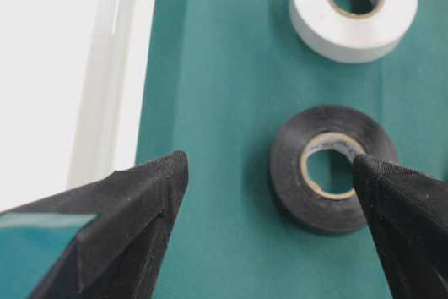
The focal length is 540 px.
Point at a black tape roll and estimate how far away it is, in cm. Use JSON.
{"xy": [343, 129], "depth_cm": 29.0}
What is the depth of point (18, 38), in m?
0.305
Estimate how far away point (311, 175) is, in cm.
29.9
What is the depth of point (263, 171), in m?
0.297
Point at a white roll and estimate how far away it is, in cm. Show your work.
Location: (346, 36)
Endpoints: (289, 3), (417, 3)
Span in pixels = 417 - 289 = 128 px
Physical span ≈ 7.6 cm
Depth = focal length × physical span / span in pixels = 540 × 7.6 / 128 = 32.1 cm
